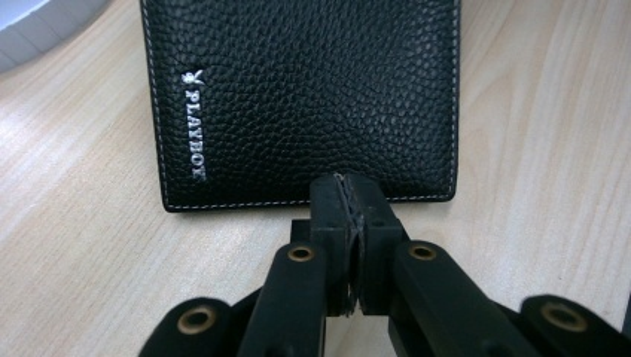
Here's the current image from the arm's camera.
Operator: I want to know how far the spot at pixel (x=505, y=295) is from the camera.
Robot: 104 mm from the camera.
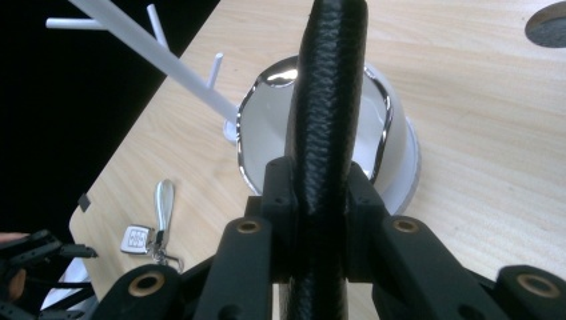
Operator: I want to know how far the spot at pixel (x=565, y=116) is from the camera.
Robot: 219 mm from the camera.
